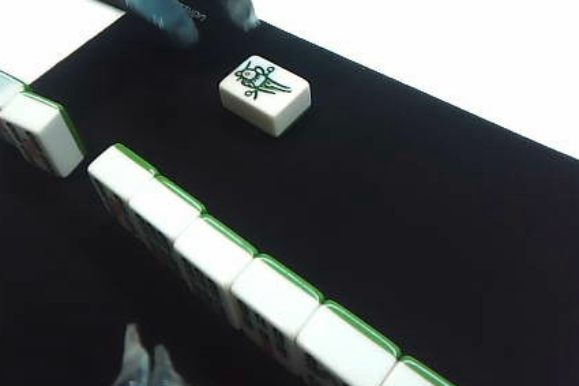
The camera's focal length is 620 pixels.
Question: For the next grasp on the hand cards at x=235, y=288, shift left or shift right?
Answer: Right.

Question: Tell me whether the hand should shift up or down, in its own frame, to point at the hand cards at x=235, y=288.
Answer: Down.

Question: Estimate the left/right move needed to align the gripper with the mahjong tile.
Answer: Right 37 millimetres.

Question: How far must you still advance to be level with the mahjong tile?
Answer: 242 millimetres.

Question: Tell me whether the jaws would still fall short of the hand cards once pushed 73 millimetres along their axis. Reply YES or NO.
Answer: YES.

